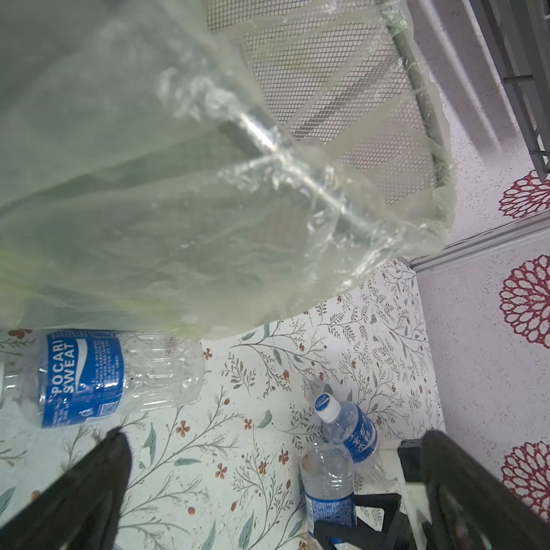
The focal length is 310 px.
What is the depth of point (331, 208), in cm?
8.4
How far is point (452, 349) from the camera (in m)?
0.78
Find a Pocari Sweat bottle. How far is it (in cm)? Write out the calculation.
Position in the image: (325, 464)
Edges: (304, 491), (353, 485)
Size in pixels = √((353 − 304)² + (491 − 485)²) = 49 px
Actual size ≈ 5.8 cm
Distance from the camera = focal length × actual size ÷ size in pixels = 310 × 5.8 ÷ 49 = 36.7 cm
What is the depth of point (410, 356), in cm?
67.5
